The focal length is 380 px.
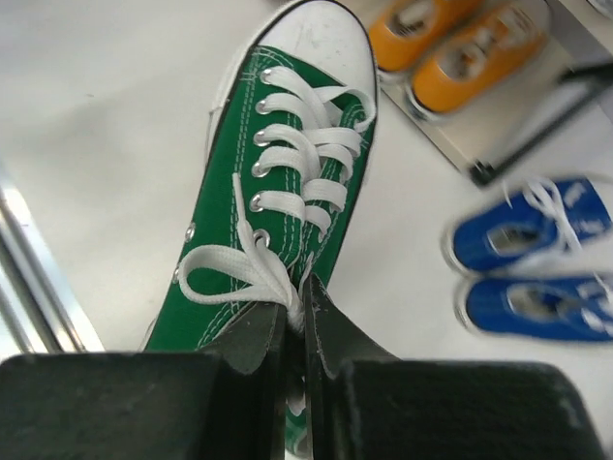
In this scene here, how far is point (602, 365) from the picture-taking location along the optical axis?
44.6cm

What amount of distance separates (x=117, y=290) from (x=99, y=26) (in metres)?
0.298

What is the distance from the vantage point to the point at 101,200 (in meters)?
0.384

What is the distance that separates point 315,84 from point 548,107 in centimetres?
44.2

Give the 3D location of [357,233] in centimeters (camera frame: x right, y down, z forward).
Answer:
(5.8, 0.4, 42.7)

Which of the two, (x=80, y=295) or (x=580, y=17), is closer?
(x=580, y=17)

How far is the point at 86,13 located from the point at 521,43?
49.6cm

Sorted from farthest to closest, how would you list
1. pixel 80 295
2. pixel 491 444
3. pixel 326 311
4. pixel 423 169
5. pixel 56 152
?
pixel 423 169 > pixel 56 152 > pixel 80 295 > pixel 326 311 > pixel 491 444

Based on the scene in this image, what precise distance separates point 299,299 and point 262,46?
131mm

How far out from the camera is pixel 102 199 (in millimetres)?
385

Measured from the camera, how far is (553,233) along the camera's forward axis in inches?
15.54

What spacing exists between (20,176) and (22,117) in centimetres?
6.5

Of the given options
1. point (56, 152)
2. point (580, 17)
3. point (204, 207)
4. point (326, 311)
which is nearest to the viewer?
point (326, 311)

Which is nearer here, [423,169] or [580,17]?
[580,17]

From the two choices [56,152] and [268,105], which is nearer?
[268,105]

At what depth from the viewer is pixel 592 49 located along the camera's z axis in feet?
1.639

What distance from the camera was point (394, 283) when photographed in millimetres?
422

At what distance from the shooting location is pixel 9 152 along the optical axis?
0.378m

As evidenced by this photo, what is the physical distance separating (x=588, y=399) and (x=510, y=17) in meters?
0.447

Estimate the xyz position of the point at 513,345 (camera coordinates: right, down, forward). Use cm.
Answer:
(23.8, 13.3, 43.1)

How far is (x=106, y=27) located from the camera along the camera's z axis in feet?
1.401

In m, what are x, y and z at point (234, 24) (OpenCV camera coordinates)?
(-0.087, -0.249, 0.458)

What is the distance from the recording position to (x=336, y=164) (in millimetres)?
165
